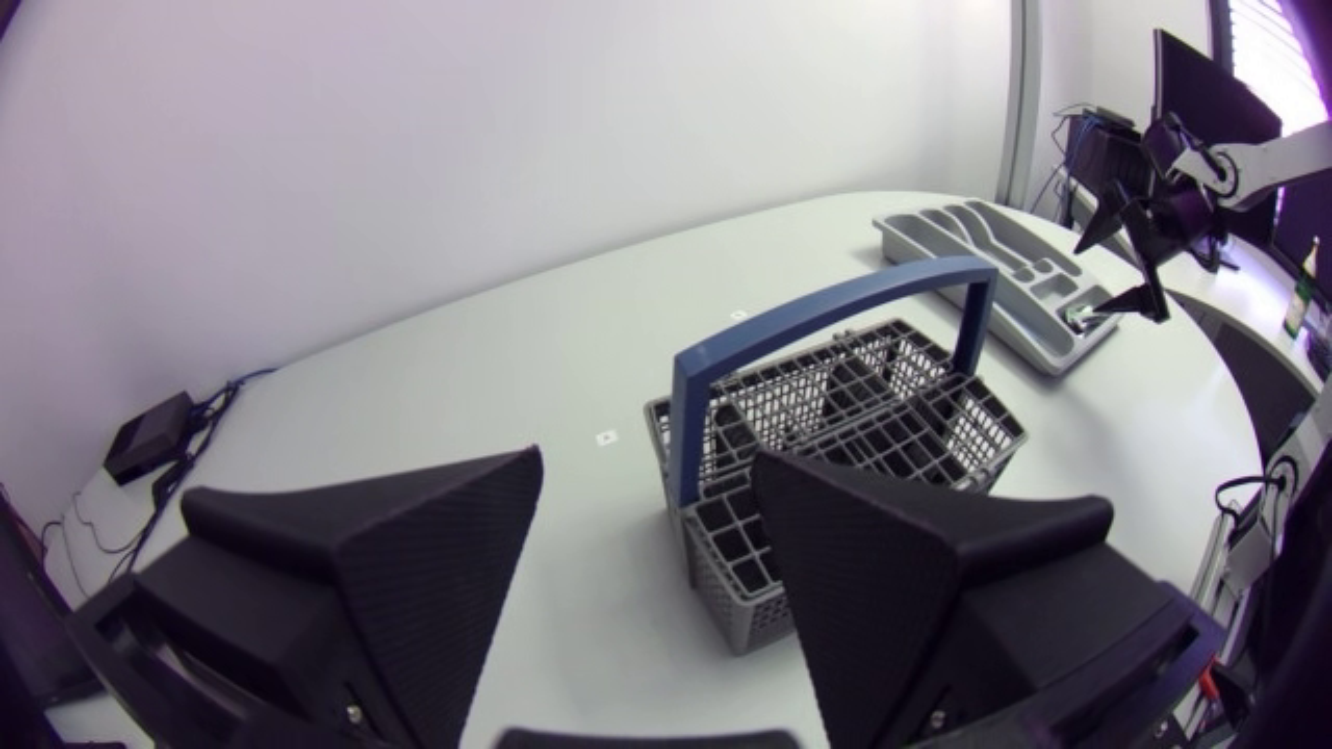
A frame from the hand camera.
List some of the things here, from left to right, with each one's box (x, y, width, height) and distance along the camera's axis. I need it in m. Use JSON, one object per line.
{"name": "gray dishwasher cutlery basket", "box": [645, 258, 381, 397], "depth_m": 0.276}
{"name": "gray plastic cutlery tray", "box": [874, 200, 244, 177], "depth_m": 0.476}

